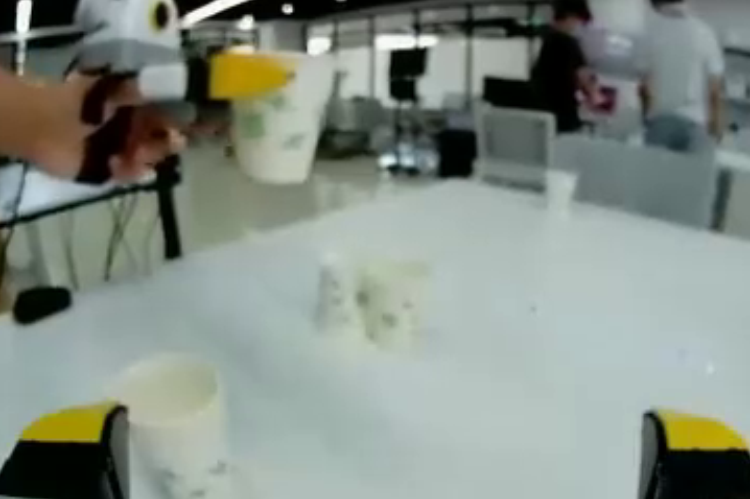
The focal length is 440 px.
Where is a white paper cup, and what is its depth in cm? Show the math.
Position in the image: (276, 128)
Edges: (234, 102), (321, 125)
Size in the image = sqrt((321 - 234)^2 + (125 - 102)^2) = 90 px
Actual size: about 5.8 cm
Depth = focal length * actual size / size in the image = 440 * 5.8 / 90 = 28.4 cm
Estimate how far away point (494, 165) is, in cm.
235.8
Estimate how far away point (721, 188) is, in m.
2.027
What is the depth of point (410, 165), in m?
5.464
